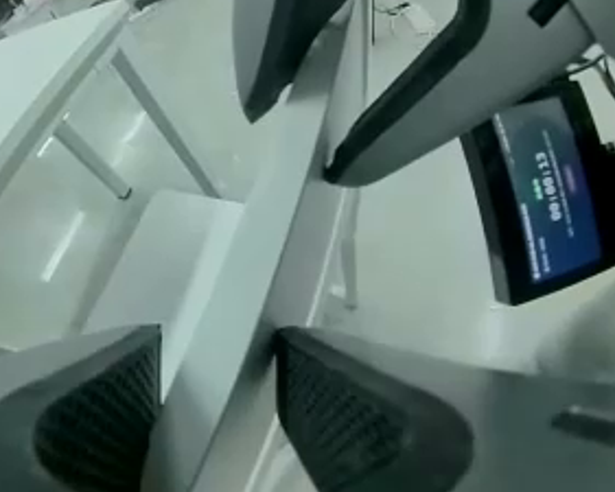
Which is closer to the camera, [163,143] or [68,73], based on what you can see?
[68,73]

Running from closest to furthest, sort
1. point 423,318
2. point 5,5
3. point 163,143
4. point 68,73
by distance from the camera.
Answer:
point 68,73 → point 423,318 → point 163,143 → point 5,5

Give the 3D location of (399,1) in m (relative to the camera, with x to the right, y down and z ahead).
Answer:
(0.557, -1.223, 1.449)

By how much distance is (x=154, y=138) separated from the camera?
135.7cm

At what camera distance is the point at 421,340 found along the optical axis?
94.5cm

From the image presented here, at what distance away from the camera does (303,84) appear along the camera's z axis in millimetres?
113

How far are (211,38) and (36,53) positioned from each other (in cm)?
151.5

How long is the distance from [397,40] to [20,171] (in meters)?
1.545

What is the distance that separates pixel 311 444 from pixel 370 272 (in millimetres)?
952

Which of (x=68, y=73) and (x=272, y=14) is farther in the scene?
(x=68, y=73)

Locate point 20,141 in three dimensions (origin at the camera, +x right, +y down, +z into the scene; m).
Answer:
(-0.386, -0.127, 0.321)

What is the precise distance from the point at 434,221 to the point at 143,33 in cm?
220.4

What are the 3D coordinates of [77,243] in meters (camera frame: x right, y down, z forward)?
(-0.947, 0.033, 1.175)

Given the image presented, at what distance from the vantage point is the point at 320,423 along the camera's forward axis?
3.46 inches

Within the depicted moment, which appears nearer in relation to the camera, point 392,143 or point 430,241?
point 392,143

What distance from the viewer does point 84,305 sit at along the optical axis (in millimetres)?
1066

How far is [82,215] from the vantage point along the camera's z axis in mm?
1232

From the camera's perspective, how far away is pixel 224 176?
121.6 centimetres

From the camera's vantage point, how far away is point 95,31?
1.246 ft

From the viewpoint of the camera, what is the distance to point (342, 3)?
12.2 centimetres

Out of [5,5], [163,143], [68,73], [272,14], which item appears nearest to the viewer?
[272,14]

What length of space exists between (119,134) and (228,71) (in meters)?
0.666

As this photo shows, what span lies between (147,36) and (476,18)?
2450 millimetres
